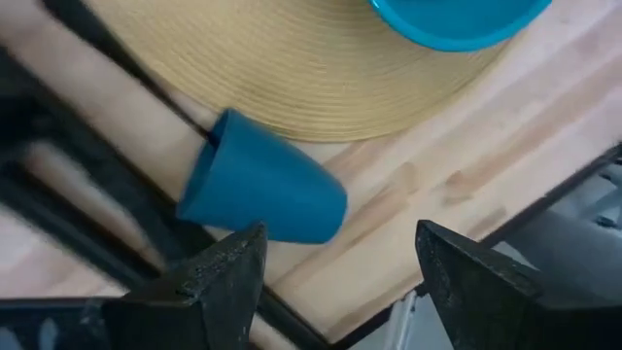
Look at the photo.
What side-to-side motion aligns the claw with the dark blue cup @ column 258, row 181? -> Roughly 4.4 centimeters left.
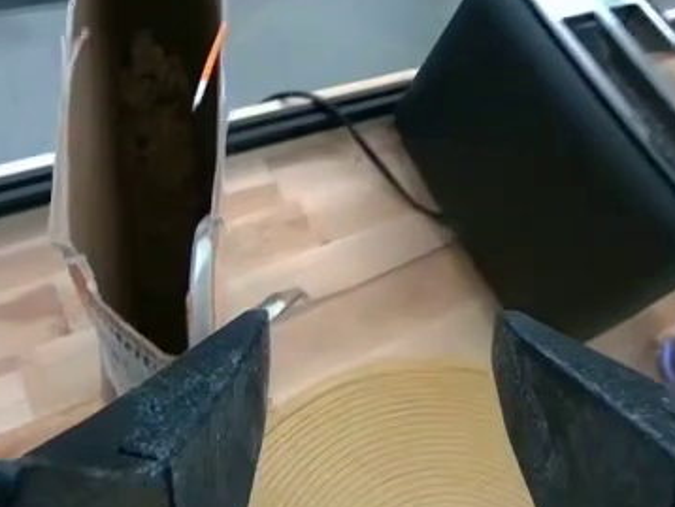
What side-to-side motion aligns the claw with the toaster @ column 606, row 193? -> Roughly 15.4 centimeters right.
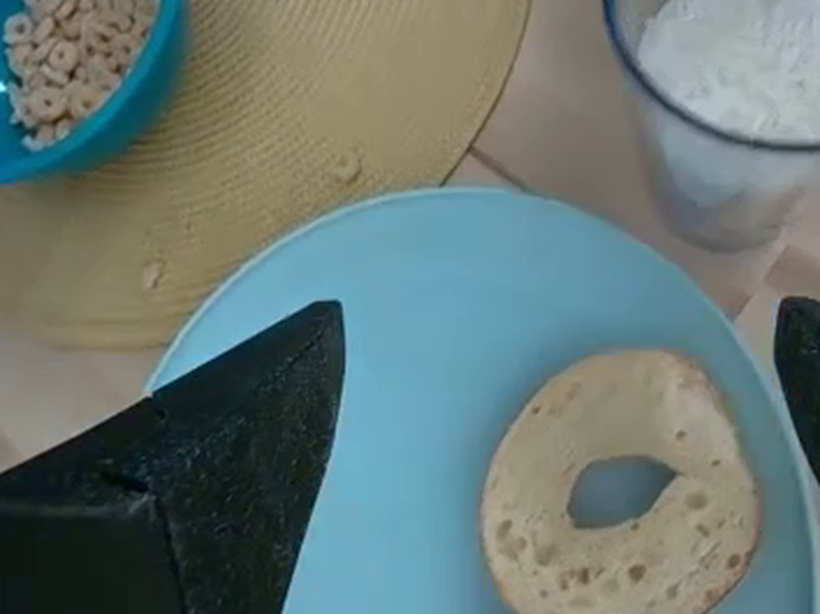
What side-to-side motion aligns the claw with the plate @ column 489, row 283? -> Roughly 1.8 centimeters left.
